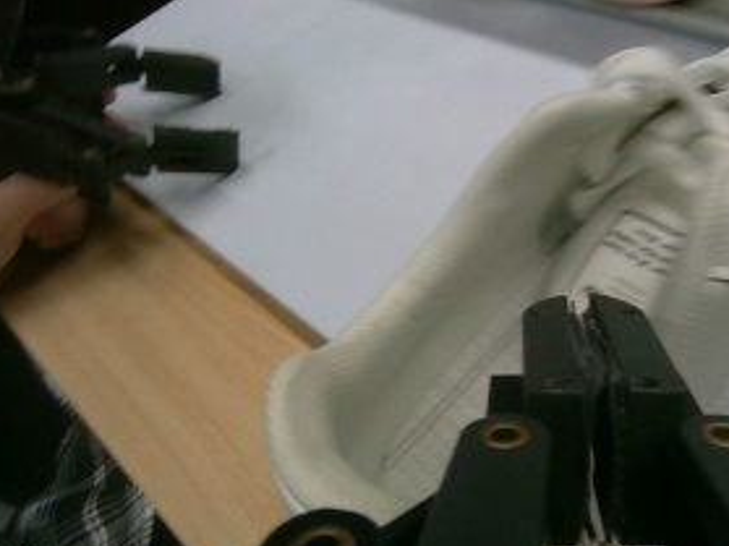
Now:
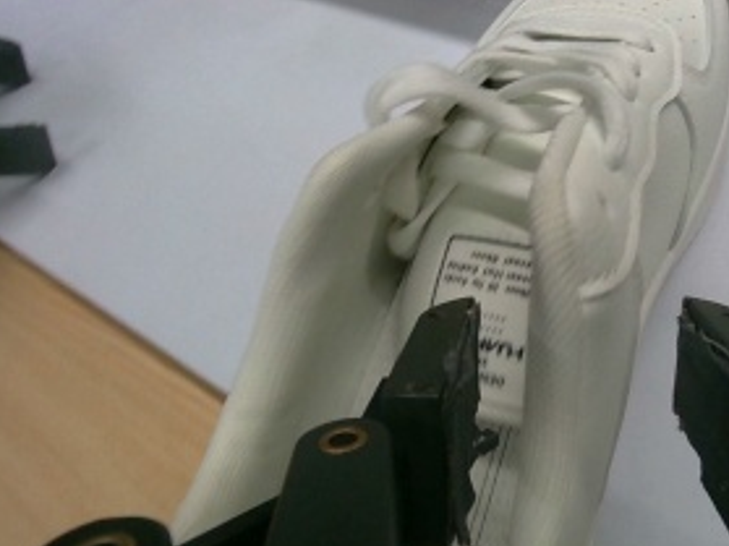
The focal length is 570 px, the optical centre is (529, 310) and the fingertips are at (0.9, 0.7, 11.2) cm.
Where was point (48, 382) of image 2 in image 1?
[214, 361]
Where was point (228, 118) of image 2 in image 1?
[396, 135]
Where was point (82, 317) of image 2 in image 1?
[247, 305]
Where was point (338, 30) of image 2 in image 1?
[501, 62]
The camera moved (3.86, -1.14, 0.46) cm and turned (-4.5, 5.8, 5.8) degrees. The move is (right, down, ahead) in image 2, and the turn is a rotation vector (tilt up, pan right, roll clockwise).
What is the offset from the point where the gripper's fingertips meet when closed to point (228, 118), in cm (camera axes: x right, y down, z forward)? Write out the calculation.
Same point in image 1: (396, 135)
Lens distortion: small
Corrected for the turn = (396, 135) rotated by (4.5, -5.8, -5.8) degrees = (308, 97)
Disparity in x = 308 − 228 = 80 px
Pixels from centre = 308 − 529 = -221 px
Depth = (focal length × move right − pixels from centre × move ahead) ÷ disparity = (570 × 3.86 − (-221) × 0.46) ÷ 80 = (2200.2 − (-101.66)) ÷ 80 = 2301.86 ÷ 80 = 28.8 cm
Right of the camera = (x − centre x) × depth ÷ focal length = (228 − 529) × 28.8 ÷ 570 = -15.2 cm
Down from the camera = (y − centre y) × depth ÷ focal length = (118 − 310) × 28.8 ÷ 570 = -9.7 cm
From the fingertips = (right, down, depth) − fingertips = (-15.2, -9.7, 28.8) − (0.9, 0.7, 11.2) = (-16.1, -10.4, 17.6) cm
Is that point where the fingertips would close? no
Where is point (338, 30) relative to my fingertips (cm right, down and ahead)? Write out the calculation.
Same point in image 1: (501, 62)
Lens distortion: small
Corrected for the turn = (501, 62) rotated by (4.5, -5.8, -5.8) degrees = (412, 11)
Disparity in x = 412 − 338 = 74 px
Pixels from centre = 412 − 529 = -117 px
Depth = (focal length × move right − pixels from centre × move ahead) ÷ disparity = (570 × 3.86 − (-117) × 0.46) ÷ 74 = (2200.2 − (-53.82)) ÷ 74 = 2254.02 ÷ 74 = 30.5 cm
Right of the camera ≈ -10.3 cm
Down from the camera ≈ -15.1 cm
From the fingertips = (right, down, depth) − fingertips = (-10.3, -15.1, 30.5) − (0.9, 0.7, 11.2) = (-11.2, -15.8, 19.3) cm
Is that point where the fingertips would close? no
